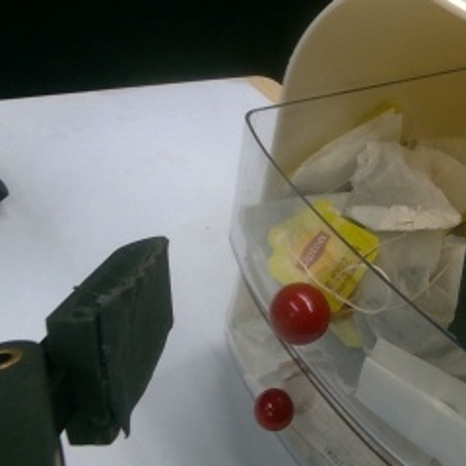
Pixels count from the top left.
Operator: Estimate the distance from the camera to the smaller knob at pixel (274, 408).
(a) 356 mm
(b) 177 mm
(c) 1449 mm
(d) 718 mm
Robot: b
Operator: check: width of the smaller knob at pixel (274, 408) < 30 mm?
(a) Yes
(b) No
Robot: a
